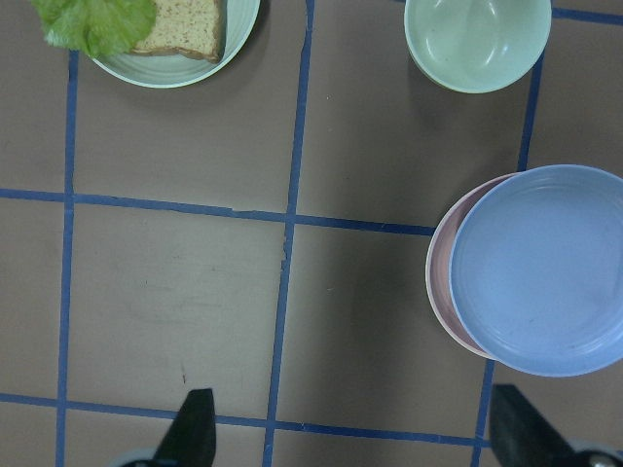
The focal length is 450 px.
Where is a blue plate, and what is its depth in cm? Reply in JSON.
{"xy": [537, 255], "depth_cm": 49.3}
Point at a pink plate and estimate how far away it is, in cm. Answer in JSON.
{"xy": [438, 258], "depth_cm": 47.9}
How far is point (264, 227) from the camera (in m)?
0.495
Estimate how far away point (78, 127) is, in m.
0.483
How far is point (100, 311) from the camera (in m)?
0.508
